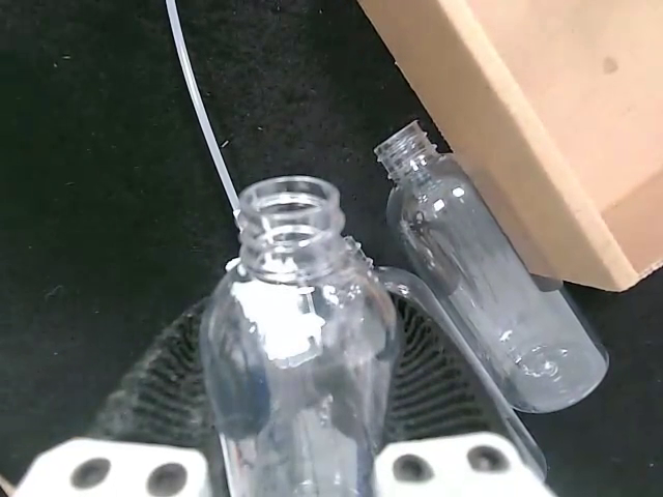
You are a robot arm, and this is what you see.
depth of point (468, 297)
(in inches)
about 6.5 in
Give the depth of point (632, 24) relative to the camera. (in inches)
about 7.6 in
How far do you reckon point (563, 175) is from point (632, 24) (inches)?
about 4.4 in
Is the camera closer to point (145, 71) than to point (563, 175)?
nope
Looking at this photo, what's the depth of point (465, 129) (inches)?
about 6.3 in
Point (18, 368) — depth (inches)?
about 6.9 in
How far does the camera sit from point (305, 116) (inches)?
about 7.0 in
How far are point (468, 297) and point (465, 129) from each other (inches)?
about 2.3 in
